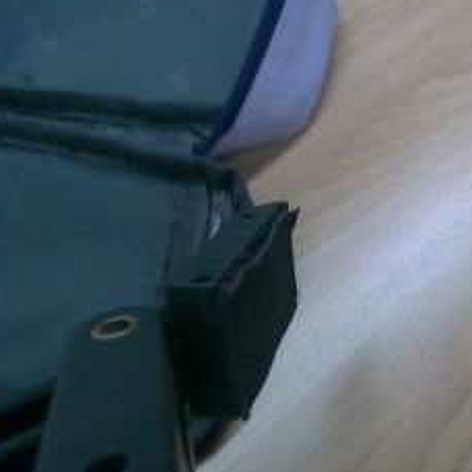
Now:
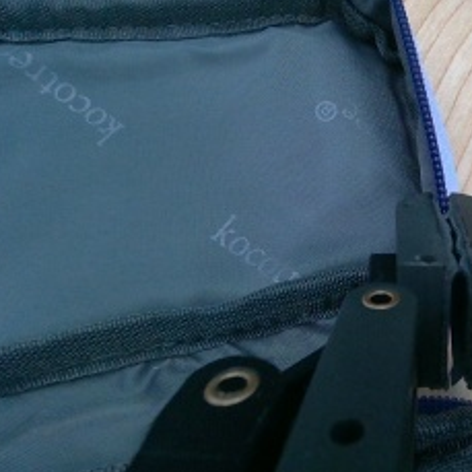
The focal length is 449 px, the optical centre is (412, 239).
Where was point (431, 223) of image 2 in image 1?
on the gripper
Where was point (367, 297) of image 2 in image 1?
on the gripper
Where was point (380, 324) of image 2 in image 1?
on the gripper
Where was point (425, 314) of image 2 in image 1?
on the gripper
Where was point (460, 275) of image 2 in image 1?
on the gripper
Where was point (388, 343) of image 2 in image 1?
on the gripper
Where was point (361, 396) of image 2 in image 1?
on the gripper
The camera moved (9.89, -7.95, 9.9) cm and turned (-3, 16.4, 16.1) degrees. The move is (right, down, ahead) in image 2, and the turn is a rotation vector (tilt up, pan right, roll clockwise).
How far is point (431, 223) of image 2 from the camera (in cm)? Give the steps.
Same point in image 1: it moves with the camera, so can't triangulate
Estimated depth ≈ 9.6 cm
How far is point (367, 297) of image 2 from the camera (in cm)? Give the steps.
Same point in image 1: it moves with the camera, so can't triangulate
Estimated depth ≈ 7.5 cm
